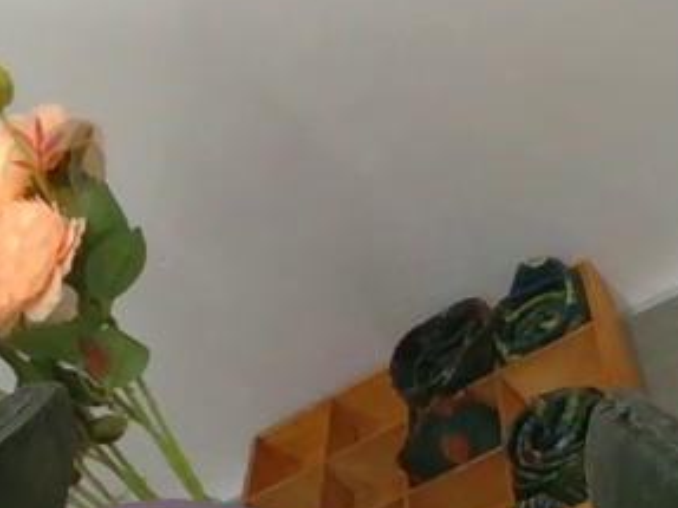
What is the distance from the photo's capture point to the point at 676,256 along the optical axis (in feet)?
2.631

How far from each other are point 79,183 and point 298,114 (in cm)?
28.9

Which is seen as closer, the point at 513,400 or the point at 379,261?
the point at 513,400

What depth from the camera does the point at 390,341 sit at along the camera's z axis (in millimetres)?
880

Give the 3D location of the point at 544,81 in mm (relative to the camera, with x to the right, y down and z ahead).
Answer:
(149, -124, 743)

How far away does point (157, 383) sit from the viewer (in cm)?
93.7

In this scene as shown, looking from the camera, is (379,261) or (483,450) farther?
(379,261)

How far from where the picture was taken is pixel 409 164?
0.791 metres

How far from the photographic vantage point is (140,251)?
521mm

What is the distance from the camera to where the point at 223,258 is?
33.77 inches

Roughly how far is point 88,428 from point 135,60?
33.2cm

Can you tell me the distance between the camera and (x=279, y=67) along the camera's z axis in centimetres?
76.2

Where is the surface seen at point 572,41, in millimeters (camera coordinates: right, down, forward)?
(165, -150, 725)

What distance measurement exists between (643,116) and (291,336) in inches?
13.60

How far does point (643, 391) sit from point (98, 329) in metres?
0.405

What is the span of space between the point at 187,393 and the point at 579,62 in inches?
17.97

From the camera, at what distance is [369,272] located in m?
0.848

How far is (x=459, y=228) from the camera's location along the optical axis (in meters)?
0.814

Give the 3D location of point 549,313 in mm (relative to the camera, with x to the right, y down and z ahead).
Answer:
(160, 45, 778)

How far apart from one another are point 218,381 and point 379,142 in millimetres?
282
